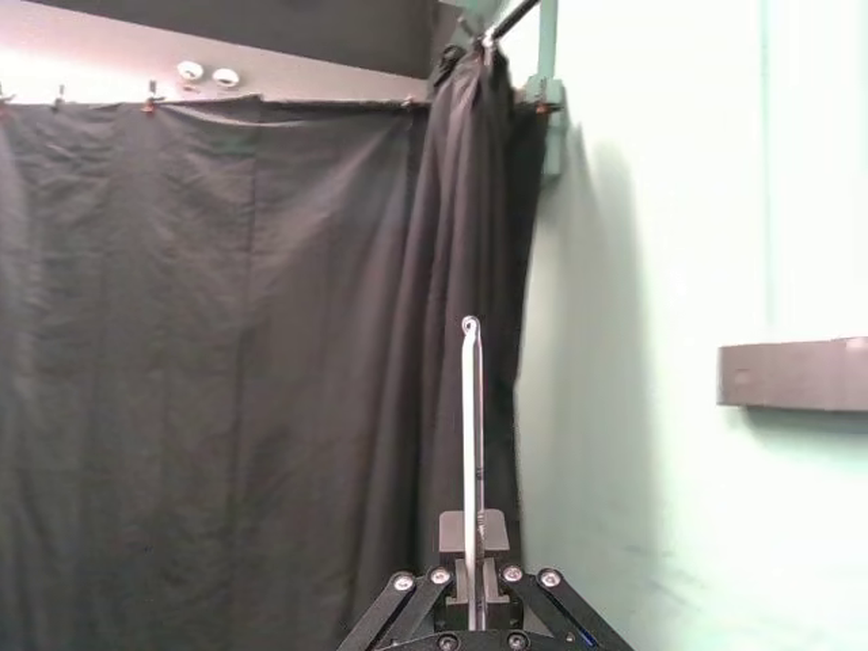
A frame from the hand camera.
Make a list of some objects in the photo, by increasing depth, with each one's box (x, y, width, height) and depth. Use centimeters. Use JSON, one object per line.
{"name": "dark wall shelf", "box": [719, 336, 149, 76], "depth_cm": 61.3}
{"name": "curtain clip", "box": [481, 28, 15, 41], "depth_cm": 114.4}
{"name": "curtain clip", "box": [536, 77, 15, 37], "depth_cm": 120.8}
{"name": "black curtain", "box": [0, 54, 545, 597], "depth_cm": 126.8}
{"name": "green pipe", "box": [537, 0, 22, 79], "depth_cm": 133.8}
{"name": "white spotlight", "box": [176, 61, 29, 22], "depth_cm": 190.7}
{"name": "white spotlight", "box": [213, 68, 27, 22], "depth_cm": 190.8}

